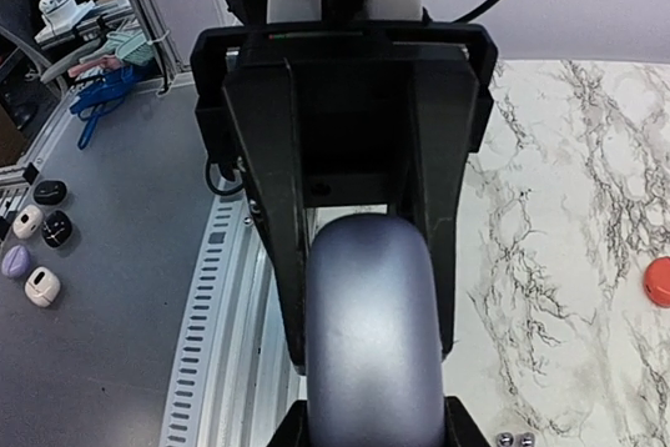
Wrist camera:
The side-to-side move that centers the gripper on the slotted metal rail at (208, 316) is 0.16 m left.
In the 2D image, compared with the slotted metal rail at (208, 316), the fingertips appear lower.
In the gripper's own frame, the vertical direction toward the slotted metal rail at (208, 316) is down.
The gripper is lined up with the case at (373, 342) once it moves 0.00 m left and 0.03 m up.
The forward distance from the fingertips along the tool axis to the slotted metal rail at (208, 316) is 0.24 m.
